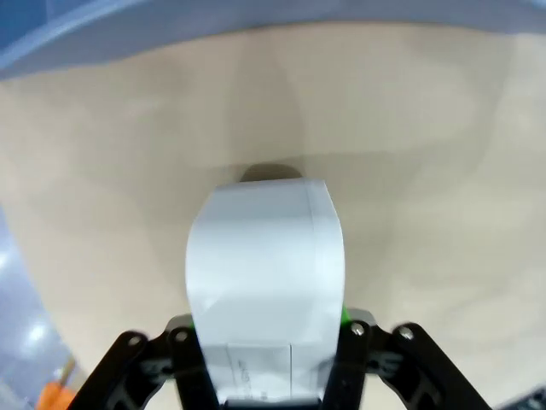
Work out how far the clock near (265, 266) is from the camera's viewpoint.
I'd estimate 8.5 cm.

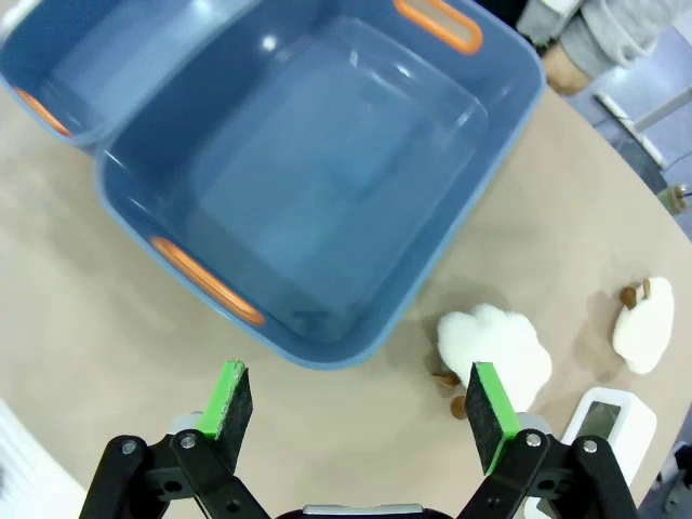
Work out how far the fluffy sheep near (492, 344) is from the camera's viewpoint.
I'd estimate 25.8 cm.

